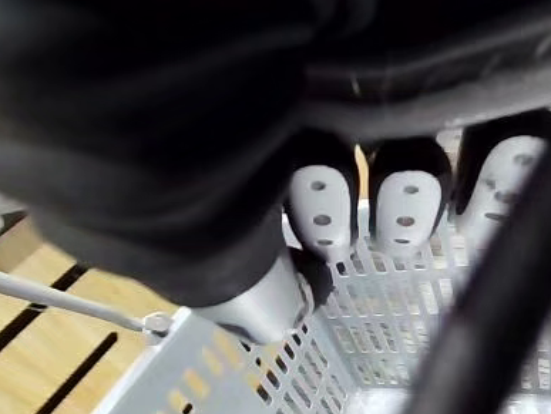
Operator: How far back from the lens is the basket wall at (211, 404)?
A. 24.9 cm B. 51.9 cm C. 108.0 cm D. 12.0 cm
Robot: A
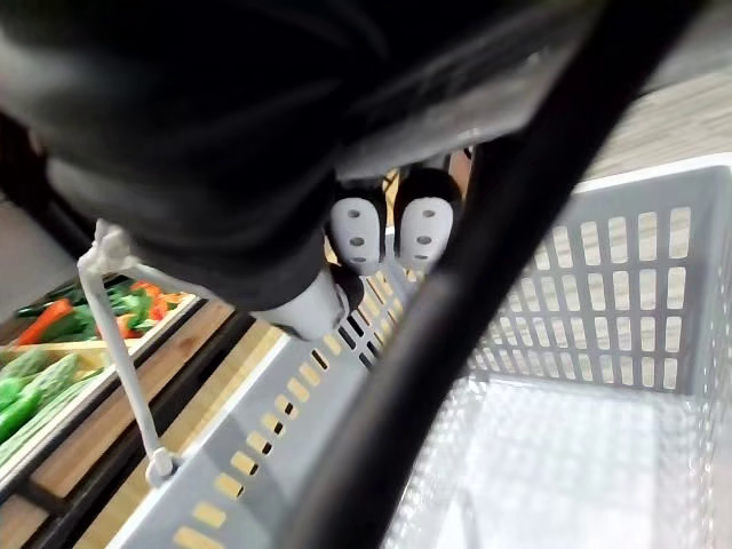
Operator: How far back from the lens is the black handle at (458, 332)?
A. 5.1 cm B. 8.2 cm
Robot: A
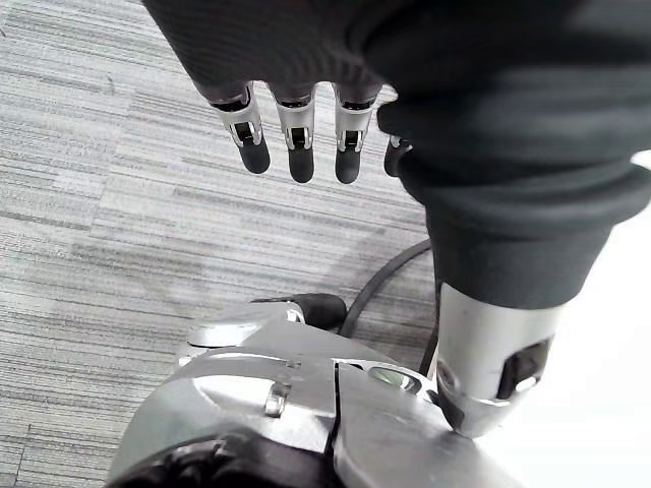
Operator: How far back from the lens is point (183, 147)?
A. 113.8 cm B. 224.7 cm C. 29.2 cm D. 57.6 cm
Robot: D
